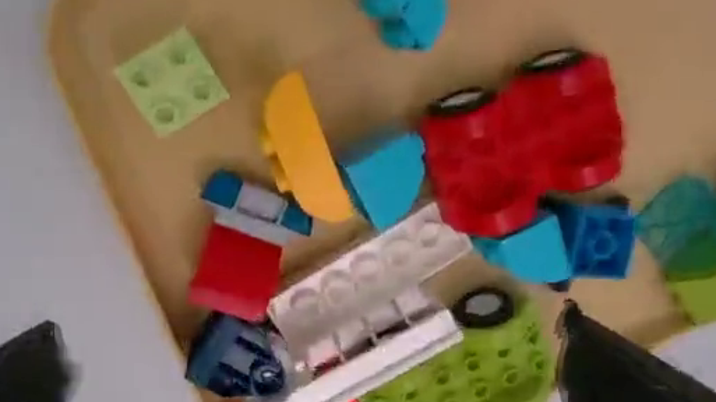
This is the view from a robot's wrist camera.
<question>Working right-to-left across the frame, which of the curved yellow-orange block at pixel (303, 147) and the pale green block at pixel (172, 83) gets handled last, the curved yellow-orange block at pixel (303, 147) or the pale green block at pixel (172, 83)? Answer in JSON.</question>
<answer>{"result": "the pale green block"}</answer>
<question>If the camera image were flipped horizontally, on which side of the curved yellow-orange block at pixel (303, 147) would the pale green block at pixel (172, 83) appear, left or right? Answer in JSON.</question>
<answer>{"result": "right"}</answer>
